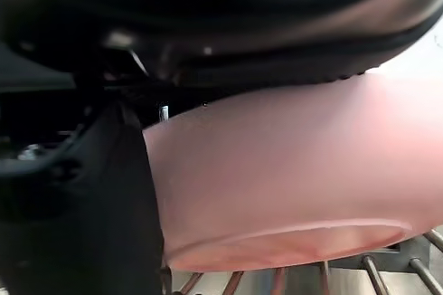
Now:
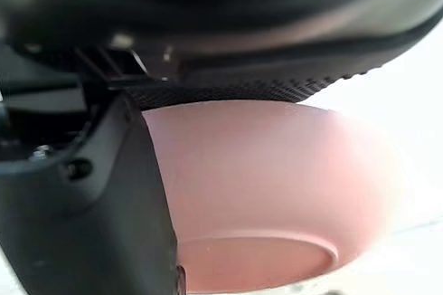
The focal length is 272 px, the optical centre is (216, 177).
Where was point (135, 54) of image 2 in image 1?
on the gripper
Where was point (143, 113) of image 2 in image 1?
moved
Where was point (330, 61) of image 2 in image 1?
on the gripper
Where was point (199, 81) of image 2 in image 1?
on the gripper
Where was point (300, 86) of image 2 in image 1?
on the gripper
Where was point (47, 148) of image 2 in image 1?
on the gripper
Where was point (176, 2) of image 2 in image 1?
on the gripper
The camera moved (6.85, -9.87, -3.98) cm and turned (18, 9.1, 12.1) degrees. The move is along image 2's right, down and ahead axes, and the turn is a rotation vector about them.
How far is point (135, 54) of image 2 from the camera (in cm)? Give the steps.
In image 1: it moves with the camera, so can't triangulate
Estimated depth ≈ 4.9 cm
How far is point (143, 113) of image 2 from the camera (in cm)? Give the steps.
In image 1: it moved, so can't triangulate
Estimated depth ≈ 8.4 cm
